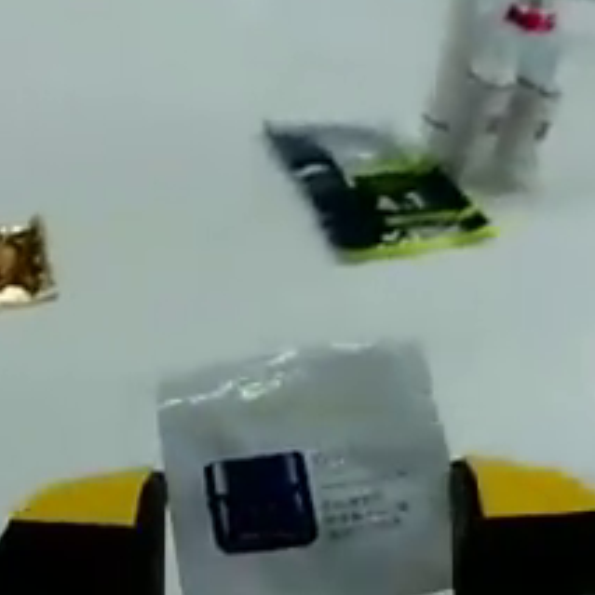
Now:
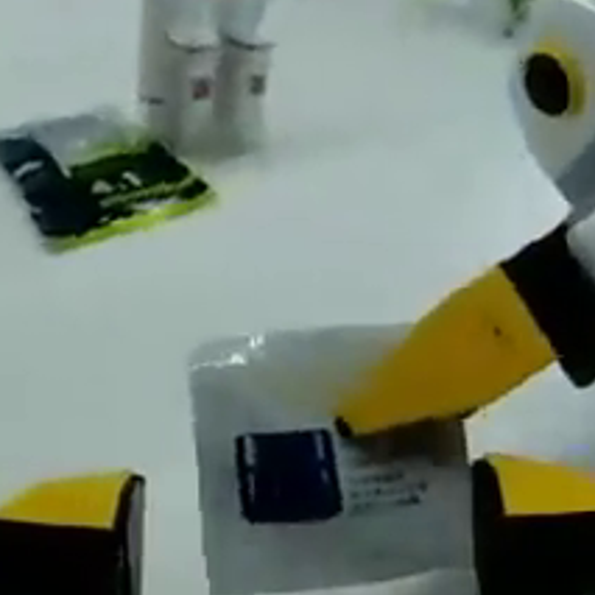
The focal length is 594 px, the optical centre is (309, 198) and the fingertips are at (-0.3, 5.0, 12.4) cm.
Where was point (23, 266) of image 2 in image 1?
[308, 271]
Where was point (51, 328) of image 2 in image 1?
[340, 340]
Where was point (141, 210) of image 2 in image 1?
[426, 234]
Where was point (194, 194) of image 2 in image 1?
[475, 226]
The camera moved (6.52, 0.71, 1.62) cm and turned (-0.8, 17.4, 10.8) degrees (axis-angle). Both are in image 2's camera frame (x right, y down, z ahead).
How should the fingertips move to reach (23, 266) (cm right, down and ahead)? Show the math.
In image 1: (308, 271)
Lens distortion: too large to triangulate
Estimated depth ~ 29.0 cm
Right of the camera ~ -15.3 cm
Down from the camera ~ 3.6 cm
Offset = (right, down, depth) - fingertips = (-15.3, 3.6, 29.0) - (-0.3, 5.0, 12.4) = (-15.0, -1.4, 16.6) cm
Between the fingers? no
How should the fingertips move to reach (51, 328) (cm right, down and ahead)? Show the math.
In image 1: (340, 340)
Lens distortion: too large to triangulate
Estimated depth ~ 25.9 cm
Right of the camera ~ -12.3 cm
Down from the camera ~ 6.2 cm
Offset = (right, down, depth) - fingertips = (-12.3, 6.2, 25.9) - (-0.3, 5.0, 12.4) = (-12.0, 1.2, 13.5) cm
Between the fingers? no
